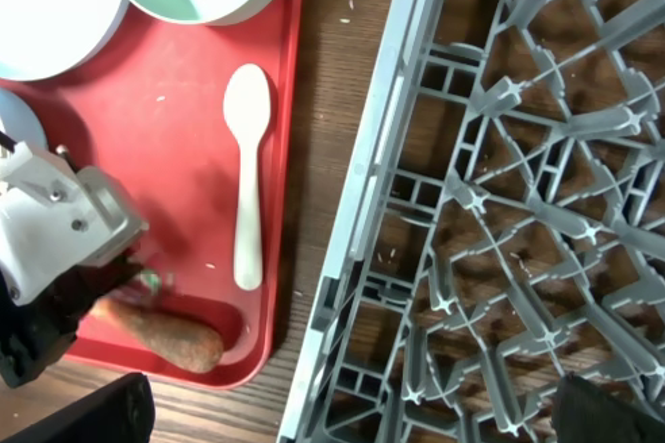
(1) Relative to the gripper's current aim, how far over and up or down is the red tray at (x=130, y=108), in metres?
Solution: Left 0.166 m and up 0.023 m.
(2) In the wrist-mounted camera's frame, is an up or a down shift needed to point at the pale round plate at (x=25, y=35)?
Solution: Up.
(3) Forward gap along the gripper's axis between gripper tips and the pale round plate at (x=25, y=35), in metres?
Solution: 0.281 m.
